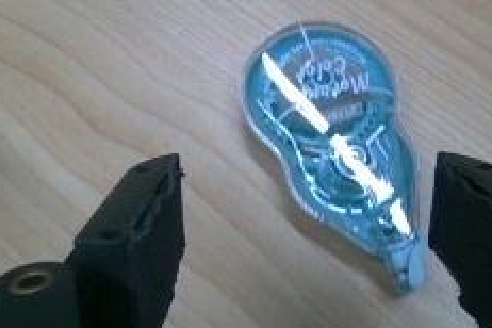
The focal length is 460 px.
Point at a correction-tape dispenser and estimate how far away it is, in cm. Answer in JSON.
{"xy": [316, 86], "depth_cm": 14.5}
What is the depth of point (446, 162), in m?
0.094
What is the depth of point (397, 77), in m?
0.154
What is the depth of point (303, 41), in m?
0.156
